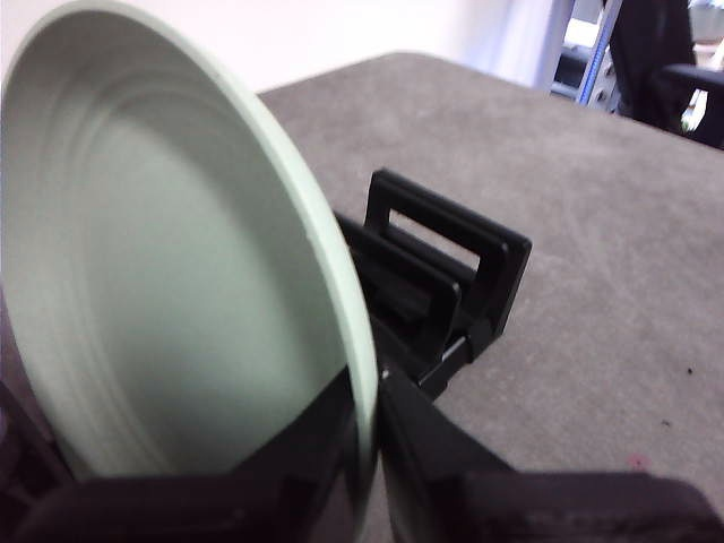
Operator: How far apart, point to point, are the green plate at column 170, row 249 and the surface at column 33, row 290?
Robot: about 3.1 inches
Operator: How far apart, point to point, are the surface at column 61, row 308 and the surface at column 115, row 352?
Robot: about 1.2 inches
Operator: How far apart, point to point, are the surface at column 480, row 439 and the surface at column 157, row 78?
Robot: about 9.3 inches
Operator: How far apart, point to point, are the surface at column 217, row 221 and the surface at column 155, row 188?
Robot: about 1.0 inches
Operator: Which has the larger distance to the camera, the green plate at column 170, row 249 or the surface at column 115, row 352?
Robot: the surface at column 115, row 352
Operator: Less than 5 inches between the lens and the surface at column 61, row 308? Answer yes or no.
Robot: no
